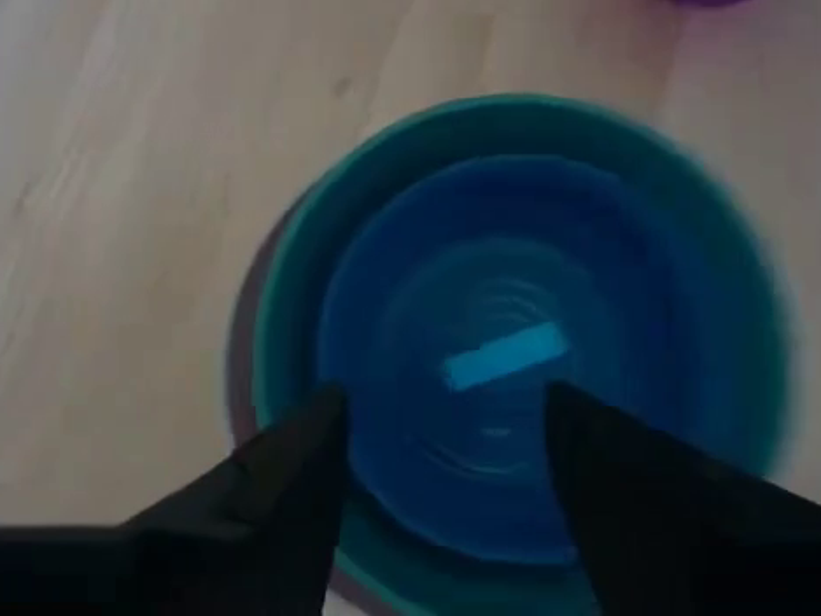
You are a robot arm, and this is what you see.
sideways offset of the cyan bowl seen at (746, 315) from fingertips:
Right 3.6 in
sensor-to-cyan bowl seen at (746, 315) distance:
6.5 in
